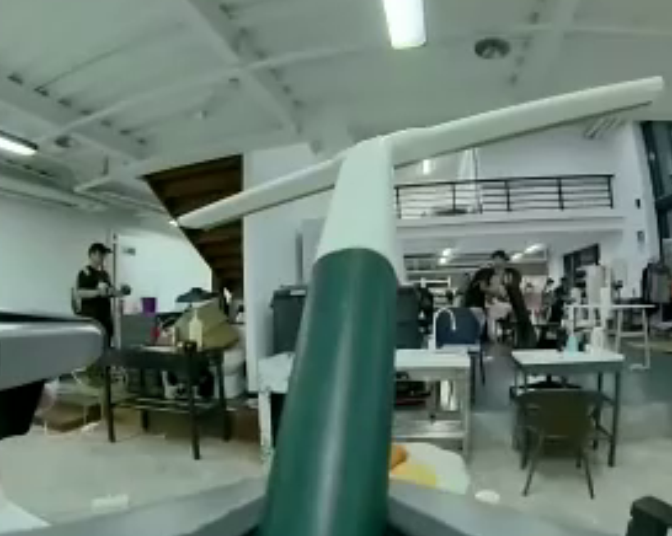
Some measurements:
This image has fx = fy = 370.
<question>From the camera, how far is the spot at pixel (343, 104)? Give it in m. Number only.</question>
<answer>3.00</answer>
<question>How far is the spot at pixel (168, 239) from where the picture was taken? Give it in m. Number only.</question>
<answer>5.55</answer>
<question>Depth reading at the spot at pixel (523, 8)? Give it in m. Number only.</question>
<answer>1.86</answer>
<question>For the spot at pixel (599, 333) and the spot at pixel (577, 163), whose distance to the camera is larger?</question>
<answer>spot at pixel (577, 163)</answer>
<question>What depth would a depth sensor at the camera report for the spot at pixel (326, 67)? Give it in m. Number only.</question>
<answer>2.53</answer>
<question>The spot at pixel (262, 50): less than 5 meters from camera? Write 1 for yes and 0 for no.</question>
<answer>1</answer>
